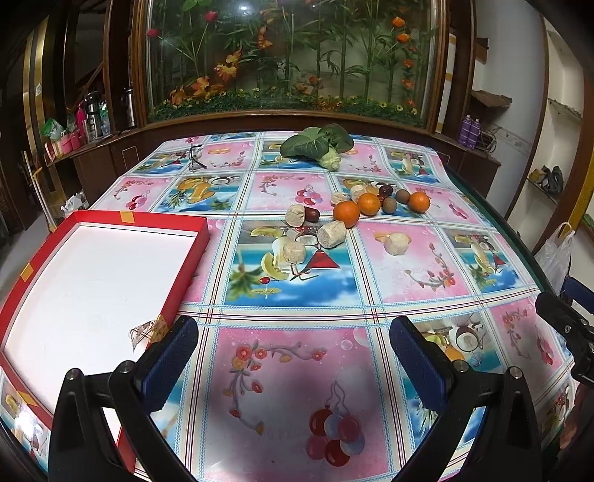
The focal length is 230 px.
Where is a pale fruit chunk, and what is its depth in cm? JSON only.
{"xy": [333, 233], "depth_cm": 22.7}
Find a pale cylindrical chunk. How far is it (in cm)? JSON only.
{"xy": [293, 251], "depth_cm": 21.5}
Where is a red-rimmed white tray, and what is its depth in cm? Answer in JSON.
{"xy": [108, 271], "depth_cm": 18.6}
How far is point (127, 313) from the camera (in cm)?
15.6
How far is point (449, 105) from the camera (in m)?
1.002
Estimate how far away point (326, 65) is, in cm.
90.6
